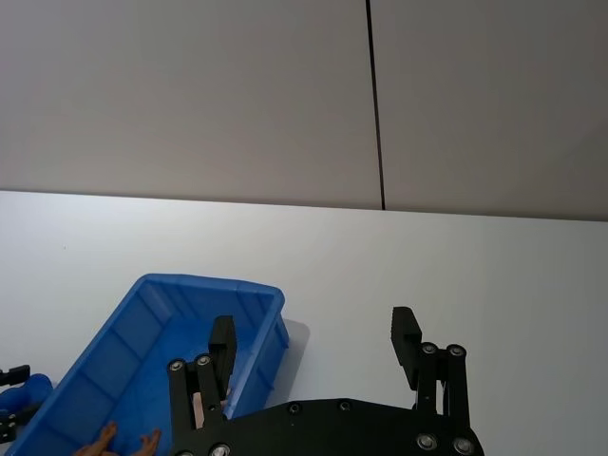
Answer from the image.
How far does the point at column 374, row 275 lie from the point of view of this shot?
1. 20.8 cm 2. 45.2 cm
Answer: 2. 45.2 cm
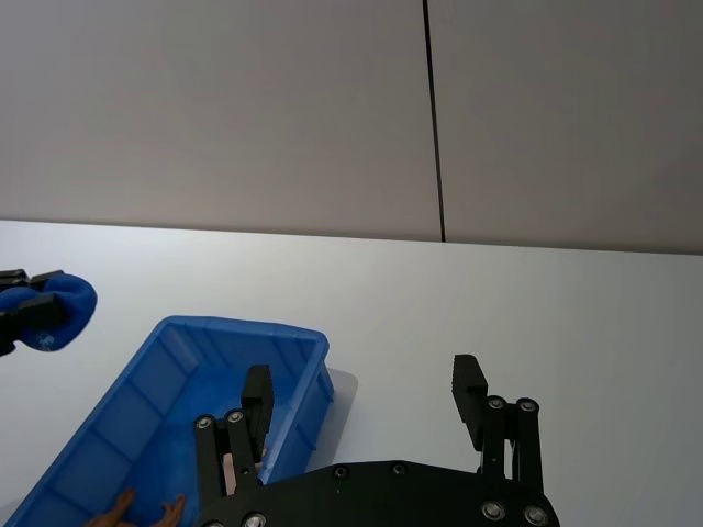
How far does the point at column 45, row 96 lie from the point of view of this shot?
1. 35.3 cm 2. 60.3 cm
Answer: 2. 60.3 cm
